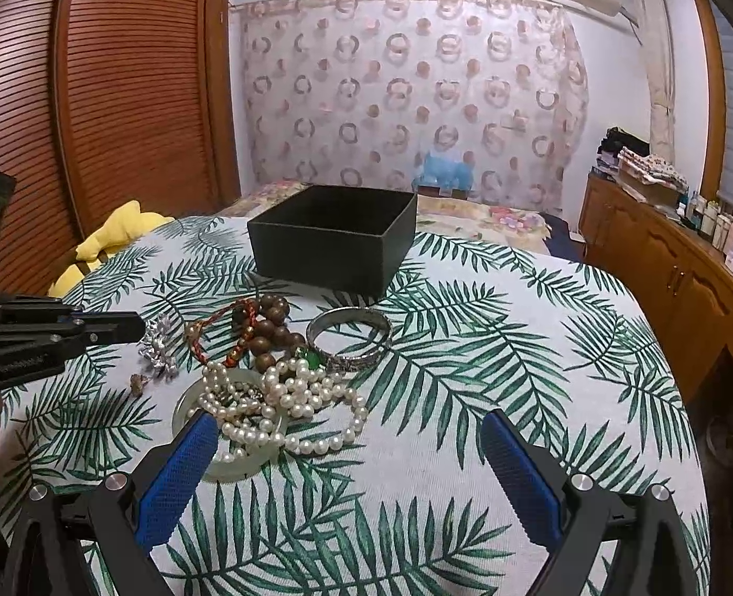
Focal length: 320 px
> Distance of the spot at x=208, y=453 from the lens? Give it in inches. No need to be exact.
4 in
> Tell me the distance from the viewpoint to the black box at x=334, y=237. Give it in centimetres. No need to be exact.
25 cm
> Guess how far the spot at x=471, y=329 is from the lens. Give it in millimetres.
237 mm
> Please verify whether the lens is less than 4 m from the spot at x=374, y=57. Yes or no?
Yes
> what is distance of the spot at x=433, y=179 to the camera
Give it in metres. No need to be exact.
1.88 m
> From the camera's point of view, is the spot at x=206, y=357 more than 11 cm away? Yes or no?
Yes
